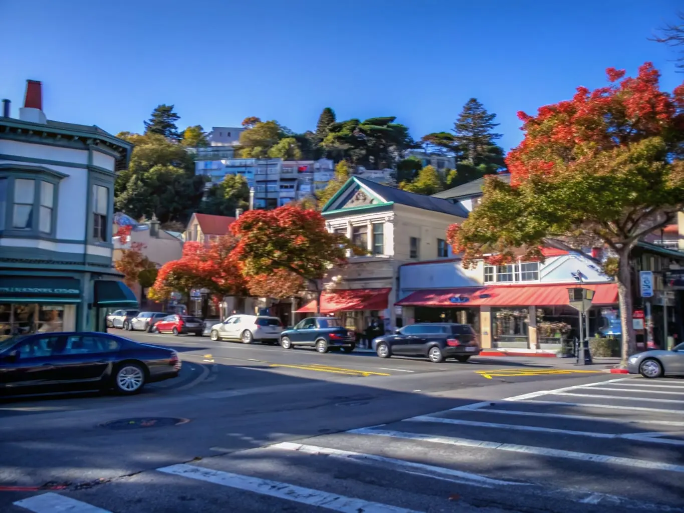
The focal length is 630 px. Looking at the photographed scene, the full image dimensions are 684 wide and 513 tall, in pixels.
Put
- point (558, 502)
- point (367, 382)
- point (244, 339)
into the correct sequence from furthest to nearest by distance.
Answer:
1. point (244, 339)
2. point (367, 382)
3. point (558, 502)

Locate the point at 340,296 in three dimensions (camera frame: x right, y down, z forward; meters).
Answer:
(-0.09, 2.36, 37.66)

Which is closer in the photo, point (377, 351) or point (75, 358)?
point (75, 358)

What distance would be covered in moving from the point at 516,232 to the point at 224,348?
572 inches

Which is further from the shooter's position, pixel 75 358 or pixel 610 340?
pixel 610 340

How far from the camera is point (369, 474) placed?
6.76m

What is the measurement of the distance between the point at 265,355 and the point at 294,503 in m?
20.0

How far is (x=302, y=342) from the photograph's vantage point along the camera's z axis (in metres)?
29.5

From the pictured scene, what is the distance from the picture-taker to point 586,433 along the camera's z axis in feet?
29.7

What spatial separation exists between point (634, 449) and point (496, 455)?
1794mm

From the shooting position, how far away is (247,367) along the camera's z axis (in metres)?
20.8

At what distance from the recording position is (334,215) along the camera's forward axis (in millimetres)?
39562

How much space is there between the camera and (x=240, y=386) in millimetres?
16062

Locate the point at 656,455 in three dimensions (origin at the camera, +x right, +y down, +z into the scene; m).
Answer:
(3.76, 2.38, 7.59)

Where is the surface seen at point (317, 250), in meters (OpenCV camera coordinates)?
(-1.36, -0.35, 35.12)

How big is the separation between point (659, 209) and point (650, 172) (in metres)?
1.95

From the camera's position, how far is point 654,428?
9375 millimetres

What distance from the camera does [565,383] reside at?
53.8ft

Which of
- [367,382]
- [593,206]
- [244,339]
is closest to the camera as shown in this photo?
[367,382]

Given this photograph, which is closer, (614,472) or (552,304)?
(614,472)

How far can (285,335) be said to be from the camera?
30.6 metres

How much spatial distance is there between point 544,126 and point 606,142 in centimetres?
220

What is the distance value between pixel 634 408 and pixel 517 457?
17.1ft
